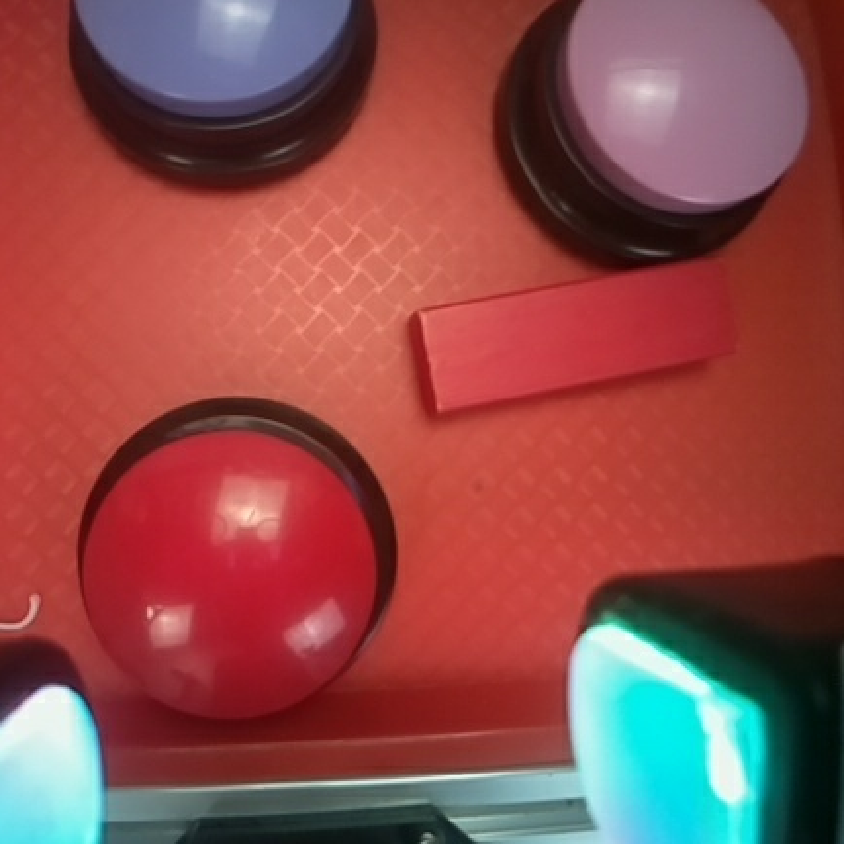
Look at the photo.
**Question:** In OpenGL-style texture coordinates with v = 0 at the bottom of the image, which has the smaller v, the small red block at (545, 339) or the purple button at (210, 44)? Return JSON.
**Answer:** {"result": "the small red block"}

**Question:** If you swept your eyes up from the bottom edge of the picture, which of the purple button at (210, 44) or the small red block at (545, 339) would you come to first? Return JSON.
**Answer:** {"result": "the small red block"}

